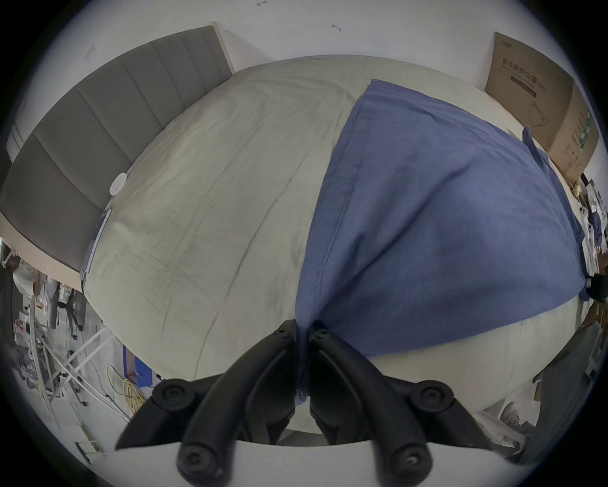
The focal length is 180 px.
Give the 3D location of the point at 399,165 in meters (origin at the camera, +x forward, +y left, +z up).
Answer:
(0.163, -0.101, 0.084)

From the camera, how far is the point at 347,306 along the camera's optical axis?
12.0 centimetres

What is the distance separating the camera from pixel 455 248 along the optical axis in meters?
0.123

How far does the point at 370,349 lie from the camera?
0.110m

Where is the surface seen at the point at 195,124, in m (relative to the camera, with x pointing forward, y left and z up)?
(0.305, 0.251, 0.277)

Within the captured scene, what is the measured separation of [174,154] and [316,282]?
345 millimetres

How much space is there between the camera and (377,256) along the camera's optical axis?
13.0cm

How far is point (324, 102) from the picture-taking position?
249 millimetres

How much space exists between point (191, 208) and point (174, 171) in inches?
4.71

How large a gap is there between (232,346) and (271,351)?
64 millimetres

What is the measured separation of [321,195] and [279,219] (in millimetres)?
43

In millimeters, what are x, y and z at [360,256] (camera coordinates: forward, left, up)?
(131, -42, -9)

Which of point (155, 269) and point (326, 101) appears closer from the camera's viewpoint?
point (155, 269)

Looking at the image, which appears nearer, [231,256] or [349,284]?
[349,284]

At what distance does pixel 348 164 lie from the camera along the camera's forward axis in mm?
171

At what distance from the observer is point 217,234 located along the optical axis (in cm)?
15.8

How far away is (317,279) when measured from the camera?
12.4 cm

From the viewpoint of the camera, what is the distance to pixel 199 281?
140mm

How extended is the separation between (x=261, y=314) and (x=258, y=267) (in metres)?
0.037

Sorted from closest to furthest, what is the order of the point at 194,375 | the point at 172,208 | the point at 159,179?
the point at 194,375 → the point at 172,208 → the point at 159,179

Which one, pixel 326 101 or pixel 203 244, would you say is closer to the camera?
pixel 203 244

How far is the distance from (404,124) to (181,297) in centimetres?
34.4

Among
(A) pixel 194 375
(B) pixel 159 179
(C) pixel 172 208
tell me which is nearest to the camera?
(A) pixel 194 375
